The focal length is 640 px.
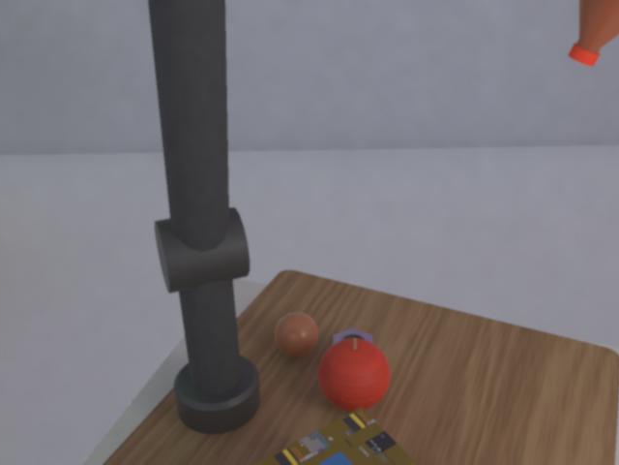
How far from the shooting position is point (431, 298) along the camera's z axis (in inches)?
89.52

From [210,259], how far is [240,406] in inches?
5.65

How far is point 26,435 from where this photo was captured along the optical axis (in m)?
1.762

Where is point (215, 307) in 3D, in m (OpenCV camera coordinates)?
(-0.073, 0.058, 0.496)

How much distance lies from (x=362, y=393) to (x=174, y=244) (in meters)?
0.203

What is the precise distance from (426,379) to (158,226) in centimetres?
29.3

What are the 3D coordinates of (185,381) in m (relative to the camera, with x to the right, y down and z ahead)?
(-0.107, 0.128, 0.552)

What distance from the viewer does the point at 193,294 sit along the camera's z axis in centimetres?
48.8

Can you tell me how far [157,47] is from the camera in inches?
14.35

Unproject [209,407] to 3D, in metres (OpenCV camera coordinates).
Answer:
(-0.082, 0.144, 0.527)

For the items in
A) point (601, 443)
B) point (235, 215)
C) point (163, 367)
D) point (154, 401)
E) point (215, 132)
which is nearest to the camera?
point (215, 132)

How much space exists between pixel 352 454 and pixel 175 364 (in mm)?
253

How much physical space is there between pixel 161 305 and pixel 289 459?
1913mm

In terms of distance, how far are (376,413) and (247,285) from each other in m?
0.242

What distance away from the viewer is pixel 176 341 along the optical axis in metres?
2.095

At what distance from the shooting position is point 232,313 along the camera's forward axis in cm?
51.4

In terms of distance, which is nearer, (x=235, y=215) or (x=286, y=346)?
(x=235, y=215)

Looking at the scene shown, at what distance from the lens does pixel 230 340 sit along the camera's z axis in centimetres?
52.1

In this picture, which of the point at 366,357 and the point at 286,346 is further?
the point at 286,346

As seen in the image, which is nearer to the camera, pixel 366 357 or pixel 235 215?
pixel 235 215

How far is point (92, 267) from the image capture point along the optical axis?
2.488 metres

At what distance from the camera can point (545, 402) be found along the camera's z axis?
0.568m

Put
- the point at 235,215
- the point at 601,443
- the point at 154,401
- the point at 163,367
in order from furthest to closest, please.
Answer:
the point at 163,367, the point at 154,401, the point at 601,443, the point at 235,215
